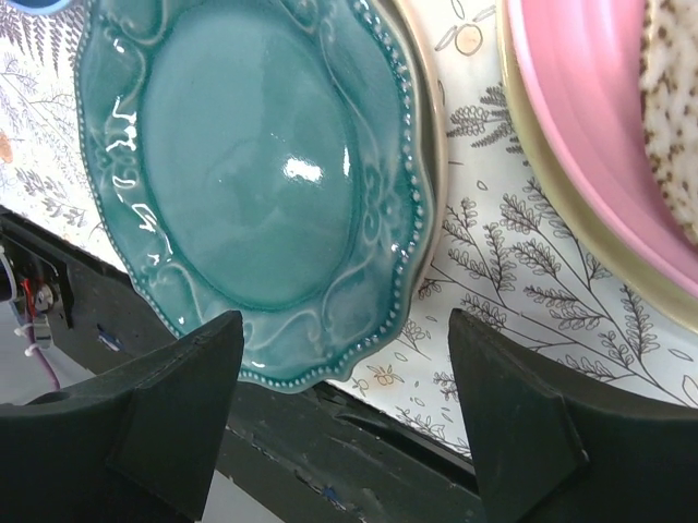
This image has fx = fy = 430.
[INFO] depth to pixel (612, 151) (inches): 4
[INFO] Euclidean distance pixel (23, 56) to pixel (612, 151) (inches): 15
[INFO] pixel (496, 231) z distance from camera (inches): 6
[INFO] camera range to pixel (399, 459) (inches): 9
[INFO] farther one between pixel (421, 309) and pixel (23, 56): pixel (23, 56)
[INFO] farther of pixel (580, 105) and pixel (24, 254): pixel (24, 254)
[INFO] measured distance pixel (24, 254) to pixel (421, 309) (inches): 16
